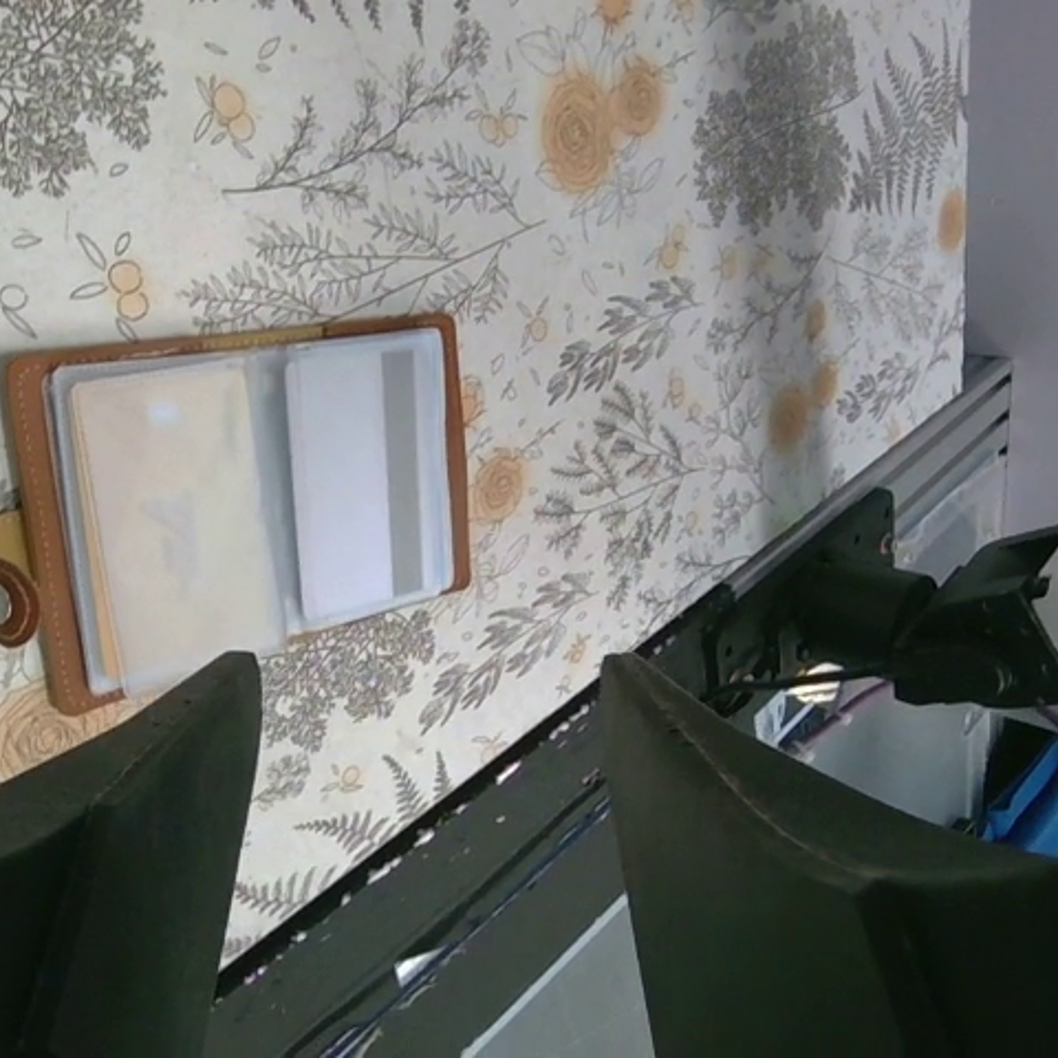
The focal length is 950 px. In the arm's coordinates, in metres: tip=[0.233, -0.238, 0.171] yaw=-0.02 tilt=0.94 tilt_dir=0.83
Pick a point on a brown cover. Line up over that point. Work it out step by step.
Brown cover: at (12, 545)
Going straight down, the gripper lands at: (70, 518)
Gap right in the picture ≈ -0.014 m
Gap up in the picture ≈ -0.006 m
Picture right, in the arm's axes = (cos(yaw), sin(yaw)) = (cos(-0.02), sin(-0.02)) = (1.000, -0.020)
Picture up, in the arm's axes = (-sin(yaw), cos(yaw)) = (0.020, 1.000)
Move = gap right × picture right + gap up × picture up = -0.014 × (1.000, -0.020) + (-0.006) × (0.020, 1.000) = (-0.014, -0.006) m
New position = tip + move = (0.233, -0.238) + (-0.014, -0.006) = (0.219, -0.244) m
Distance to move = √((-0.014)² + (-0.006)²) = 0.015 m
Lined up before the move (within 0.02 m)? 0.015 < 0.02, so yes
